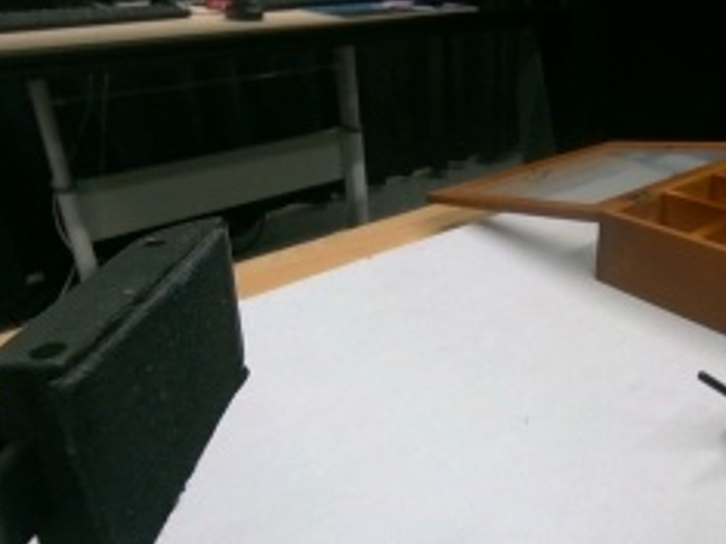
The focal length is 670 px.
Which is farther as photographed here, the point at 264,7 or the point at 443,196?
the point at 264,7

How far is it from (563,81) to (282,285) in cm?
120.9

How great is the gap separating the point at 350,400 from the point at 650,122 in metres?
0.999

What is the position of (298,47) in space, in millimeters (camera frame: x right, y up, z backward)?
(-113, 411, -1269)

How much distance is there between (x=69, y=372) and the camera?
6.9cm

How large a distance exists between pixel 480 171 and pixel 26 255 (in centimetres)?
176.8

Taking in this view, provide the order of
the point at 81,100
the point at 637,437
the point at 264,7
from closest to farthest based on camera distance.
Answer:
the point at 637,437 < the point at 264,7 < the point at 81,100

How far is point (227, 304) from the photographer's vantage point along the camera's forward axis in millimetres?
101

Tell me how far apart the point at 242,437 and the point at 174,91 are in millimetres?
1956

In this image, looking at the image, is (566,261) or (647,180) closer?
(566,261)

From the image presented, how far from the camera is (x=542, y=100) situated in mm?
1613

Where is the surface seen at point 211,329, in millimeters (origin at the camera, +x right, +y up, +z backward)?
(-20, -8, -96)

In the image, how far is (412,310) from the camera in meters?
0.436

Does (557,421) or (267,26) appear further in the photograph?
(267,26)

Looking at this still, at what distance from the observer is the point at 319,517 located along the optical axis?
280mm

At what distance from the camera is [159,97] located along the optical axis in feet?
6.897

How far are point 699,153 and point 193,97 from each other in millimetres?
1794

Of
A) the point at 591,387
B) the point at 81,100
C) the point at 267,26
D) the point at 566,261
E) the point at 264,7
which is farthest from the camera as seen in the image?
the point at 81,100

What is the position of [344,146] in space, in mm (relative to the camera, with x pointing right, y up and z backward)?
(-47, 372, -2039)

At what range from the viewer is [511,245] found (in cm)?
51.4

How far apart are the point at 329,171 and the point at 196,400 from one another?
2.023 m

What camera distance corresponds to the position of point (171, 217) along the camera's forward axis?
6.217ft

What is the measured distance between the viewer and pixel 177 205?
1896 mm
